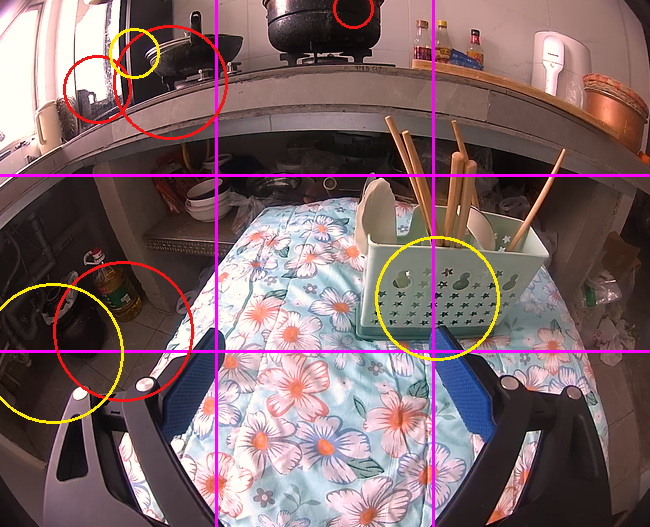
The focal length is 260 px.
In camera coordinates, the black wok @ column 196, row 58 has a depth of 48.0 centimeters.
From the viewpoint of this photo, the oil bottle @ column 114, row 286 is 81.1 centimeters away.
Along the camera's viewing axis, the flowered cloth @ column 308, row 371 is 25.0 centimeters out.
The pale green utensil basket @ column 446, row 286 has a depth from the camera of 22.6 centimeters.
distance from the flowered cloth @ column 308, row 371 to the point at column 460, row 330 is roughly 18.3 centimeters
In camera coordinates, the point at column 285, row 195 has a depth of 60.4 centimeters.
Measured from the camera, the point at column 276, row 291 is 33.8 centimeters away.
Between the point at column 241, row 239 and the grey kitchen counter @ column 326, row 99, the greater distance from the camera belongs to the point at column 241, row 239.
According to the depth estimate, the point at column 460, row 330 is 27.8 centimeters from the camera.
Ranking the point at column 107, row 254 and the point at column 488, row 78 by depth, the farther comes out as the point at column 107, row 254.
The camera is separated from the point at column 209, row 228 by 74.9 centimeters.
